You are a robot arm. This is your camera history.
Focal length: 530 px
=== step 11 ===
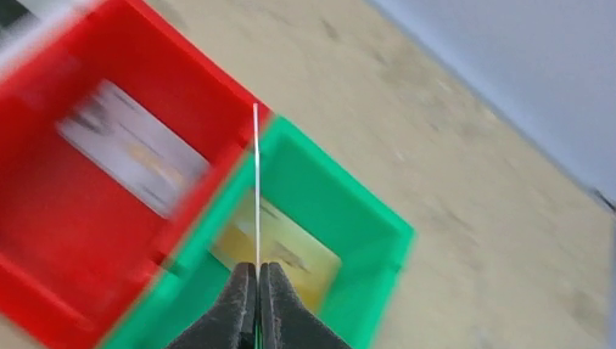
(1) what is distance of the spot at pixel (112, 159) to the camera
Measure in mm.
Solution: Roughly 341 millimeters.
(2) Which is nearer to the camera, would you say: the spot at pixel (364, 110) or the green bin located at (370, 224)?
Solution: The green bin located at (370, 224).
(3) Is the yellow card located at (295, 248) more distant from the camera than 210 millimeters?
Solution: Yes.
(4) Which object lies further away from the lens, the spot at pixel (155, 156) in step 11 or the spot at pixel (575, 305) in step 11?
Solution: The spot at pixel (575, 305) in step 11.
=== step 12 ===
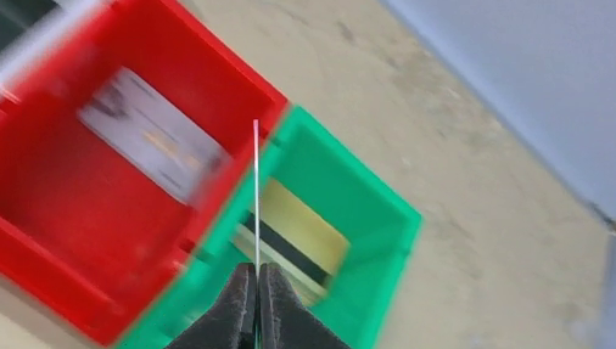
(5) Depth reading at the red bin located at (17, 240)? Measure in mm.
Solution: Roughly 252 millimeters.
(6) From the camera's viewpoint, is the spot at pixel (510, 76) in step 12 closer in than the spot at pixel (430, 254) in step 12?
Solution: No.
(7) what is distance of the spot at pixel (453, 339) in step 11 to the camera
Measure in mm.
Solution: Roughly 436 millimeters.
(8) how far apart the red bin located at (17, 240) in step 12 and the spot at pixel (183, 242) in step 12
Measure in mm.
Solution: Roughly 83 millimeters.
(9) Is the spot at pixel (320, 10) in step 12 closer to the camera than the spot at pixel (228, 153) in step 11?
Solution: No.
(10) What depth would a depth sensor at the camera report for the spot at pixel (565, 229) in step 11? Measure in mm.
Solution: Roughly 582 millimeters.
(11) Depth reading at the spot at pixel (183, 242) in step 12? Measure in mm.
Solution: Roughly 265 millimeters.
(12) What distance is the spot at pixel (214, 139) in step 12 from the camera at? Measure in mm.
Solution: Roughly 384 millimeters.
